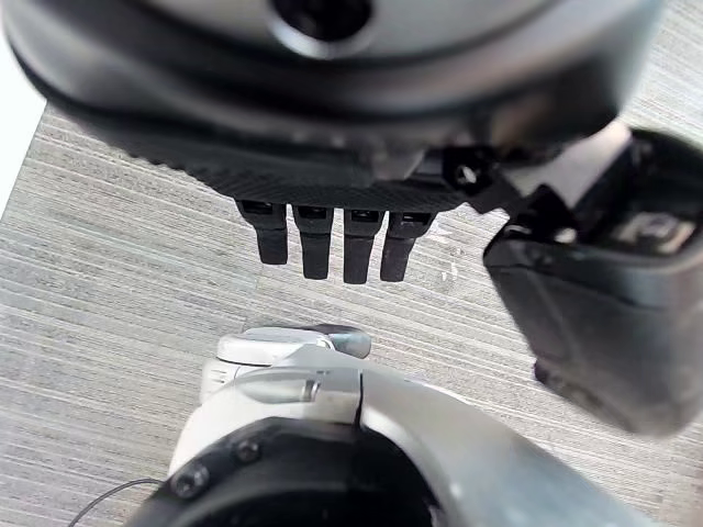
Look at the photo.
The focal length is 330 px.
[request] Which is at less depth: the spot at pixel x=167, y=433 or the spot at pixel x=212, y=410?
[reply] spot at pixel x=212, y=410
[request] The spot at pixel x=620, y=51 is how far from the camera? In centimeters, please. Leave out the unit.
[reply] 5.1
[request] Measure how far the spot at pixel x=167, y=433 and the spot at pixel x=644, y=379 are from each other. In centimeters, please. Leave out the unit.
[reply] 68.4
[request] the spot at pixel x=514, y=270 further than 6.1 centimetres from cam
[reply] Yes.
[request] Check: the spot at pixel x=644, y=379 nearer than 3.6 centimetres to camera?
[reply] No.
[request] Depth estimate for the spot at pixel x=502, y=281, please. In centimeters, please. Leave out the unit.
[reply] 9.3
